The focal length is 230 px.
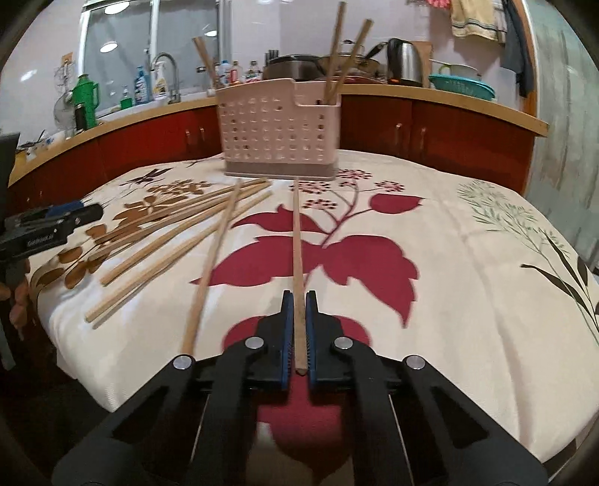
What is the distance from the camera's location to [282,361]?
0.073 m

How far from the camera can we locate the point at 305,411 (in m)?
0.079

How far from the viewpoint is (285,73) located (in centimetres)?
96.4

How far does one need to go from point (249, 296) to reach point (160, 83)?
1579 millimetres

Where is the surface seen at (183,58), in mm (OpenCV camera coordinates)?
(-823, -1296, 1089)

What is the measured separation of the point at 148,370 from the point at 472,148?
737mm

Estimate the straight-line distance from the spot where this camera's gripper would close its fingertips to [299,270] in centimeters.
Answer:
3.0

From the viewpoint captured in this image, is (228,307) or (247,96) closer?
(228,307)

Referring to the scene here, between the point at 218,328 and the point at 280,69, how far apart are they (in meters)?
1.265

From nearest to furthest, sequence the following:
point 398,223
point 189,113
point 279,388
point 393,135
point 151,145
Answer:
point 279,388
point 398,223
point 393,135
point 151,145
point 189,113

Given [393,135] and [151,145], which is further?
[151,145]

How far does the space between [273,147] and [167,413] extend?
0.320 meters

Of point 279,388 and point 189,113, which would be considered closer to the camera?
point 279,388

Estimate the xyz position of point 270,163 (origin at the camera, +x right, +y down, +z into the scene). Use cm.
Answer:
(-4.2, -11.3, 32.1)

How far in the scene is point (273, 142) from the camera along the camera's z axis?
30.3cm

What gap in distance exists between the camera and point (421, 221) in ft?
0.696

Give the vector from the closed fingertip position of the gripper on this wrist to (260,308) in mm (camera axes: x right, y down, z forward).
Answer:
(-25, 3, 2)

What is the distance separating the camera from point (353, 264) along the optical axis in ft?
0.529

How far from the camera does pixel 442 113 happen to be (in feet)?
1.562

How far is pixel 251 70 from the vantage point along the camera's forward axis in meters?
1.128

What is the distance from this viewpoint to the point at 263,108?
278 mm

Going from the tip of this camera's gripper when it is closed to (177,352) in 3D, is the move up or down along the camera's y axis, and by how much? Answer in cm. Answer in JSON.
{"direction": "down", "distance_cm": 2.4}

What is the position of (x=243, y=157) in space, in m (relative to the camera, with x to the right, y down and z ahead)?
(-0.087, -0.128, 0.333)

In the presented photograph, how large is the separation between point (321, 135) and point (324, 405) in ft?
0.961

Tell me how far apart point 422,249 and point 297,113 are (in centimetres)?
22.5

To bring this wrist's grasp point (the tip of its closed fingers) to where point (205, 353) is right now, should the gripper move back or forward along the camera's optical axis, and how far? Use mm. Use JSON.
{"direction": "back", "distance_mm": 25}

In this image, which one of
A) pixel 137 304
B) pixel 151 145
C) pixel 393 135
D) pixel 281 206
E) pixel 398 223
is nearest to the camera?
pixel 137 304
